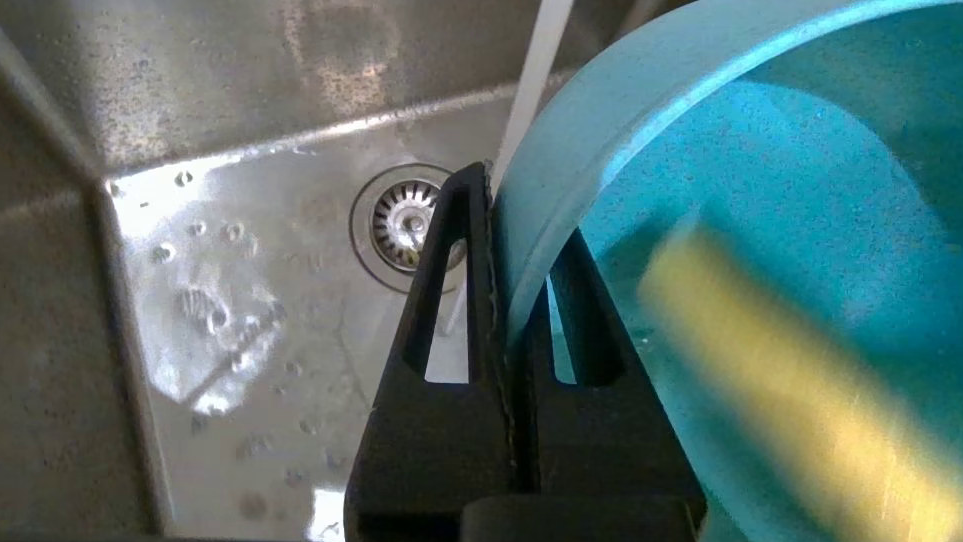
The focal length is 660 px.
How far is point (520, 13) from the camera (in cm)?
49.5
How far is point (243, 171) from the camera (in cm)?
52.3
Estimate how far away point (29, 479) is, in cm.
27.7
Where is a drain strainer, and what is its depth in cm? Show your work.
Location: (394, 204)
Endpoints: (372, 275), (409, 164)
Apparent size = sqrt((409 - 372)^2 + (275 - 164)^2) = 117 px
True size: about 9.8 cm
Distance = focal length * true size / apparent size = 660 * 9.8 / 117 = 55.3 cm
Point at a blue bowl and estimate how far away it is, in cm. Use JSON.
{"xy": [834, 114], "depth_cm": 15.5}
